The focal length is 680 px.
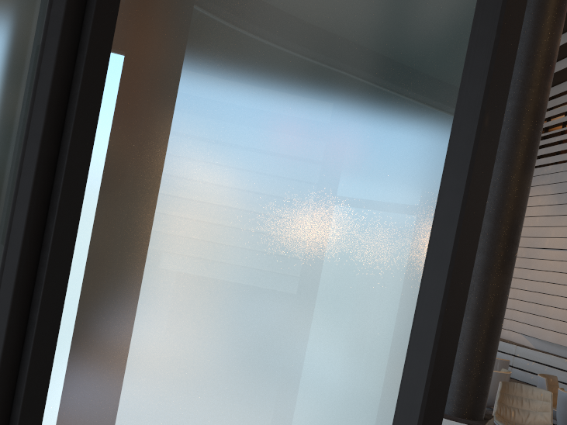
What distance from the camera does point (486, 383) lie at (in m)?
5.05

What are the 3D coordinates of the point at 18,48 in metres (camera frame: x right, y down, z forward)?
(-0.28, -0.17, 0.74)

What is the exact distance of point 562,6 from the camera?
5196mm

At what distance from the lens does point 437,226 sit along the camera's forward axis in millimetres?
605

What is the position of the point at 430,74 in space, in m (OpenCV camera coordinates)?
(0.14, -0.13, 0.67)

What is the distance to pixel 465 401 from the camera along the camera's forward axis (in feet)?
16.4

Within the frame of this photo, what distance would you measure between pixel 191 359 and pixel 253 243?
0.50 feet

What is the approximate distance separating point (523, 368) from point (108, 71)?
35.6 feet

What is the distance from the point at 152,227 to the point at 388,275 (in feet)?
1.02

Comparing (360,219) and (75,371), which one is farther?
(75,371)

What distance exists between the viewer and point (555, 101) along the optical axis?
12.1 metres

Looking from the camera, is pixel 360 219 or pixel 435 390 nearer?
pixel 435 390

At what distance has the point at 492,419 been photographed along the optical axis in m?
5.27

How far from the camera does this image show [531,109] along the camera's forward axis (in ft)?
16.8

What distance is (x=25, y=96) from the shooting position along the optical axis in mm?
759

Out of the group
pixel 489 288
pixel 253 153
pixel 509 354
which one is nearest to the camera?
pixel 253 153

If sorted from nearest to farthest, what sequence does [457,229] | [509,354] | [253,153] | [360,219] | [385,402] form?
[457,229], [385,402], [360,219], [253,153], [509,354]

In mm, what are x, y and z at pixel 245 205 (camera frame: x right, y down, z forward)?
(-43, -7, 769)

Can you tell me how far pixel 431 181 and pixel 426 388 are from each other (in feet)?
0.63

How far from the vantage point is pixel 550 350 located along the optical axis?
413 inches

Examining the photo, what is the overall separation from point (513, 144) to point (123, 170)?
4674 millimetres

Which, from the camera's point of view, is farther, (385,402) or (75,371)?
(75,371)

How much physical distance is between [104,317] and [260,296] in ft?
0.73
